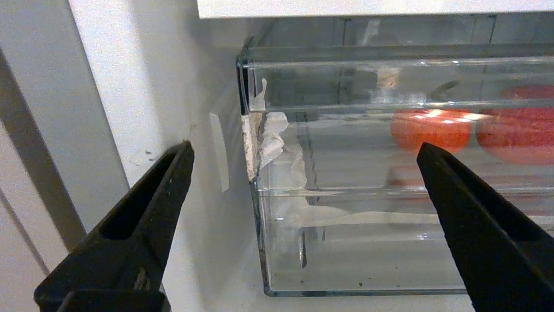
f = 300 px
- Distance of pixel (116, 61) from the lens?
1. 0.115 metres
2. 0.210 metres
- 1
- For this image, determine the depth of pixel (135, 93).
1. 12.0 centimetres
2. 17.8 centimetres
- 1
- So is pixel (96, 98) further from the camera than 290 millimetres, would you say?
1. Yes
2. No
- 2
